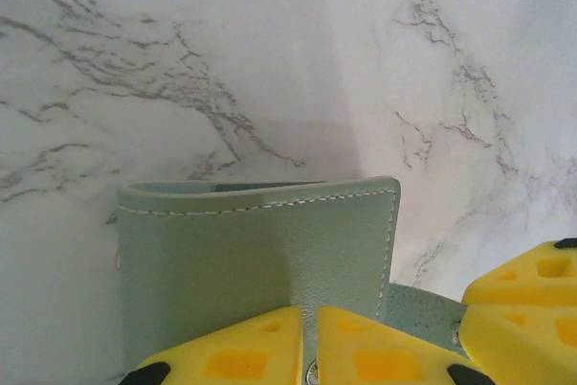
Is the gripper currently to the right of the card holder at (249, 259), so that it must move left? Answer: Yes
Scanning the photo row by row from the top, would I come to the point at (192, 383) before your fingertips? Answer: No.
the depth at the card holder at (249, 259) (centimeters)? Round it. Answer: In camera coordinates, the card holder at (249, 259) has a depth of 8 centimetres.
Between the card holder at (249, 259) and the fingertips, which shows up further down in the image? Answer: In the image, the fingertips appear further down.
